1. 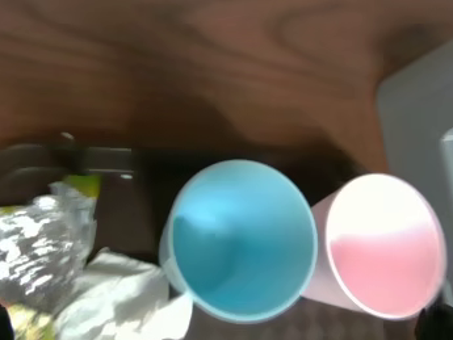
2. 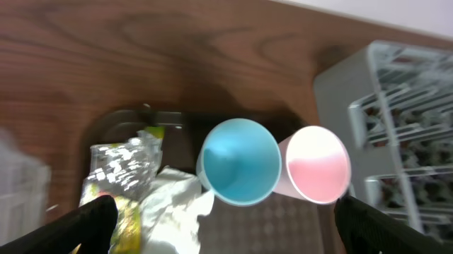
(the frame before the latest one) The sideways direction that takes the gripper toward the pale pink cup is right.
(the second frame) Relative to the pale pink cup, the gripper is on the left.
